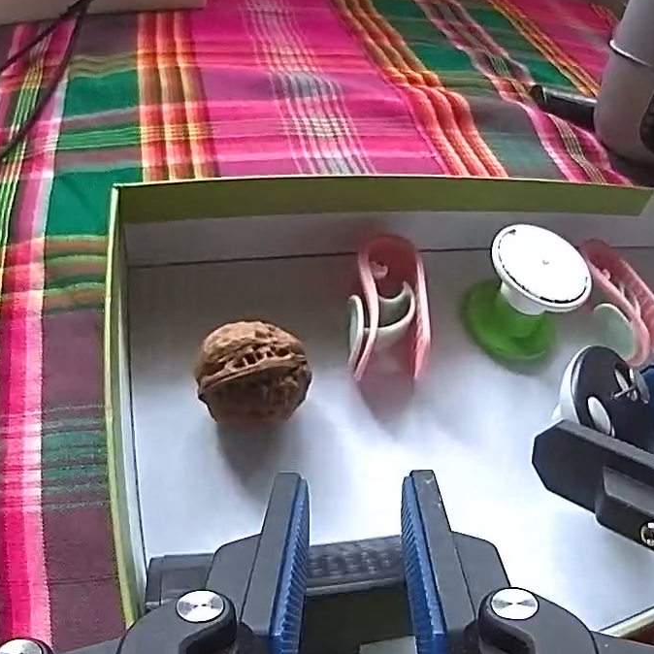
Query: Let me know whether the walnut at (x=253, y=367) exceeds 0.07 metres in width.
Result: No.
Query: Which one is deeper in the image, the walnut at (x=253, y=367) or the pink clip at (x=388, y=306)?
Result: The pink clip.
